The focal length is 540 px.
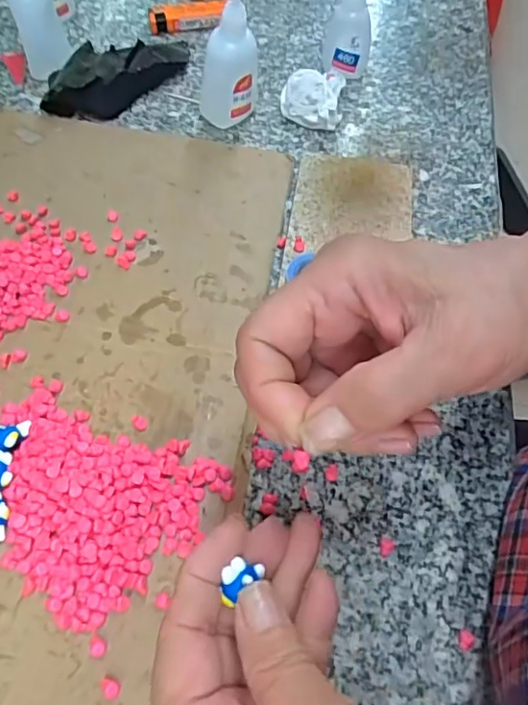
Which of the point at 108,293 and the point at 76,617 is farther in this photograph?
the point at 108,293

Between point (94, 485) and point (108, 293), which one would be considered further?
point (108, 293)

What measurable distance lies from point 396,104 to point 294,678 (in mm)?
398

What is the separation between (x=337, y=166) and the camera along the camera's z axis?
0.35 m

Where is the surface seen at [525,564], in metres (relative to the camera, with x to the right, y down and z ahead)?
(0.107, 0.087, 0.222)

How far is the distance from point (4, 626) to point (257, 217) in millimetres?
257

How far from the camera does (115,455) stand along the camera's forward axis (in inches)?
10.21

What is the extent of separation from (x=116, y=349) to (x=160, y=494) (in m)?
0.09

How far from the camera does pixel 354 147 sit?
15.43 inches

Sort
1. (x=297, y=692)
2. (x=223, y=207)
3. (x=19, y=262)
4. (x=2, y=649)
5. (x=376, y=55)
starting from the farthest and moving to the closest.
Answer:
(x=376, y=55), (x=223, y=207), (x=19, y=262), (x=2, y=649), (x=297, y=692)

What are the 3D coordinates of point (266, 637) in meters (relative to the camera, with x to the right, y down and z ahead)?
(0.001, 0.090, 0.172)

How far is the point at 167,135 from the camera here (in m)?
0.38

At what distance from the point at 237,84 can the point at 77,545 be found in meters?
0.30

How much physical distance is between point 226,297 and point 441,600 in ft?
0.62

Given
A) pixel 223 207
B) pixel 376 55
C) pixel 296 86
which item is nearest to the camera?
pixel 223 207

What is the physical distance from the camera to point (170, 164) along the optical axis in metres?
0.37

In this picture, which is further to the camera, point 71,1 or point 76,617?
point 71,1

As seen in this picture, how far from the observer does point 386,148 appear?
0.39 m

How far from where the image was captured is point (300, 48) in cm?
44.7

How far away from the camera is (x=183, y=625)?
0.17 metres

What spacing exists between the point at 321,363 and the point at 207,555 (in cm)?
8.1

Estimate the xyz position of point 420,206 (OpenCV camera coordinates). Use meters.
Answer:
(0.105, -0.098, 0.365)

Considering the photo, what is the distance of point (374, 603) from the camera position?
24.0 centimetres
